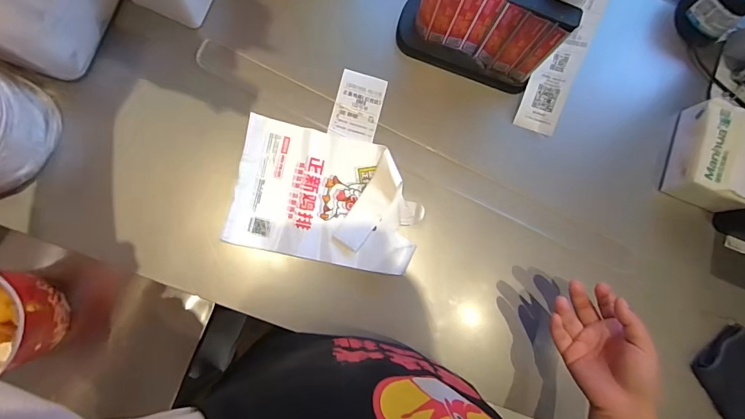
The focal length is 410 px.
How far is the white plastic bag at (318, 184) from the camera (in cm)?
48.2
